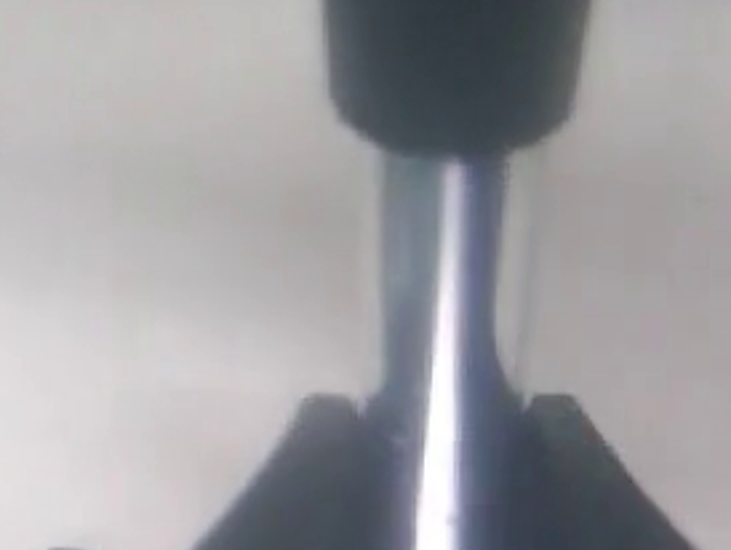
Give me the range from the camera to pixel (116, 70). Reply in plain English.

The camera sees pixel (116, 70) at a depth of 7.6 inches.

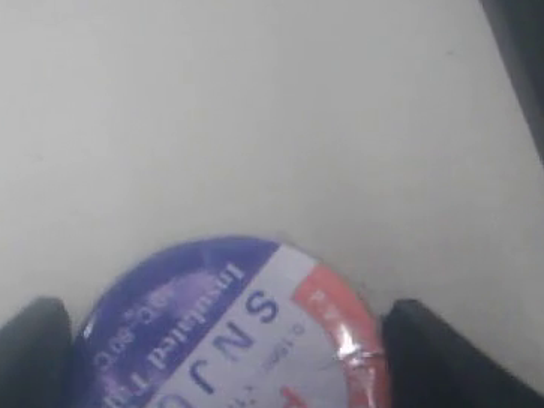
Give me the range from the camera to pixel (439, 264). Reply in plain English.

The camera sees pixel (439, 264) at a depth of 5.7 inches.

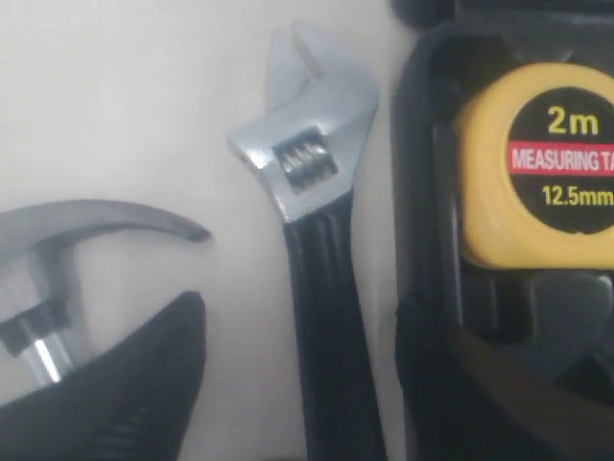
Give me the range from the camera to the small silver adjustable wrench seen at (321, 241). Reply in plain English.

The camera sees the small silver adjustable wrench seen at (321, 241) at a depth of 5.8 inches.

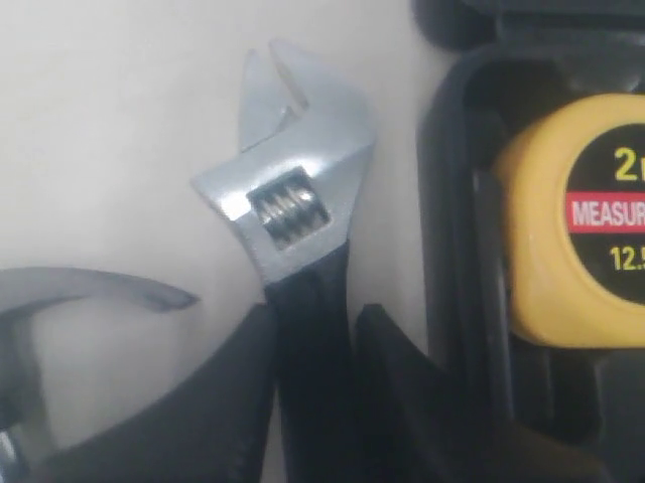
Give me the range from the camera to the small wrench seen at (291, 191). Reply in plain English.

The camera sees the small wrench seen at (291, 191) at a depth of 5.0 inches.

